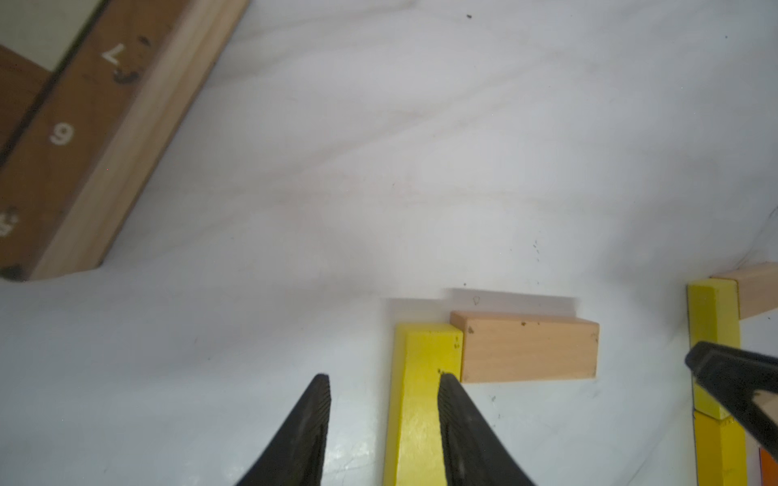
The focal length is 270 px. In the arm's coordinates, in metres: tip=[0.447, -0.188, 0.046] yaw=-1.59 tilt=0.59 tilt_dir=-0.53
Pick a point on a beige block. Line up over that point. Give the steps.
Beige block: at (527, 349)
Where the gripper would land: (363, 355)
Offset right in the image ≈ 0.081 m
Offset up in the image ≈ -0.001 m
Image right, in the arm's axes = (cos(yaw), sin(yaw)) = (cos(-1.59), sin(-1.59)) = (-0.019, -1.000)
Image up, in the arm's axes = (-sin(yaw), cos(yaw)) = (1.000, -0.019)
Move = offset right · image right + offset up · image up = 0.081 · (-0.019, -1.000) + (-0.001) · (1.000, -0.019) = (-0.003, -0.081) m
New position = tip + move = (0.447, -0.188) + (-0.003, -0.081) = (0.444, -0.269) m
Distance to move = √((-0.003)² + (-0.081)²) = 0.081 m
Lined up already (within 0.02 m)? 0.081 ≥ 0.02, so no
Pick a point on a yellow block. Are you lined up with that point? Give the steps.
Yellow block: at (421, 403)
Where the gripper would land: (363, 355)
Offset right in the image ≈ 0.022 m
Offset up in the image ≈ -0.017 m
Image right, in the arm's axes = (cos(yaw), sin(yaw)) = (cos(-1.59), sin(-1.59)) = (-0.019, -1.000)
Image up, in the arm's axes = (-sin(yaw), cos(yaw)) = (1.000, -0.019)
Move = offset right · image right + offset up · image up = 0.022 · (-0.019, -1.000) + (-0.017) · (1.000, -0.019) = (-0.017, -0.022) m
New position = tip + move = (0.447, -0.188) + (-0.017, -0.022) = (0.430, -0.210) m
Distance to move = √((-0.017)² + (-0.022)²) = 0.028 m
Lined up (within 0.02 m)? 0.028 ≥ 0.02, so no
